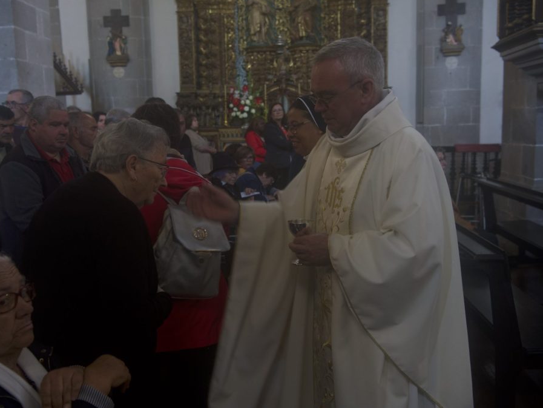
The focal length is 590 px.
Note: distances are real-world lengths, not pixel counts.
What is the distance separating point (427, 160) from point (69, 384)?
137 cm

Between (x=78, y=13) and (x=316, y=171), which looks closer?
(x=316, y=171)

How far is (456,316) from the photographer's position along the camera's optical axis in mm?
2175

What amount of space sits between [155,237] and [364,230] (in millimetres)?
905

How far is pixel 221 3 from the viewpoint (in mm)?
12264

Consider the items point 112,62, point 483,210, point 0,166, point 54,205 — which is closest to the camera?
point 54,205

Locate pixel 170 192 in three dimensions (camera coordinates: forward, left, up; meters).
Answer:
(2.48, 0.42, 0.05)

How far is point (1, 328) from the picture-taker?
165cm

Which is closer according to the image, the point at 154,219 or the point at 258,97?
the point at 154,219

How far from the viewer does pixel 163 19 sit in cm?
1207

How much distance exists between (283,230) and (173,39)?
10436mm

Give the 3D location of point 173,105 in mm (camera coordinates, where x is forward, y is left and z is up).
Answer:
(12448, 2066, 2079)

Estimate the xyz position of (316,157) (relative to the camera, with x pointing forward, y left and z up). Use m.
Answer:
(2.61, -0.20, 0.20)

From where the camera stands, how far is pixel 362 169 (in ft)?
7.39

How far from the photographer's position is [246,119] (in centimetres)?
1190

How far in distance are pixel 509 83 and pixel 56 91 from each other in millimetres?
7644

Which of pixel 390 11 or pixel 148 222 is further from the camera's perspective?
pixel 390 11

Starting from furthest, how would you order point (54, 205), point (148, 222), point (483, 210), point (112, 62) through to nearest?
point (112, 62) > point (483, 210) > point (148, 222) > point (54, 205)

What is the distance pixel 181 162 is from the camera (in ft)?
8.46

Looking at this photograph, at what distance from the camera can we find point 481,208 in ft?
24.7

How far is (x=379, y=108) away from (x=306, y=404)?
1279mm

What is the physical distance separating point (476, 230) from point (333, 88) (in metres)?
3.61

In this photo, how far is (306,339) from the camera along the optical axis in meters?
2.52
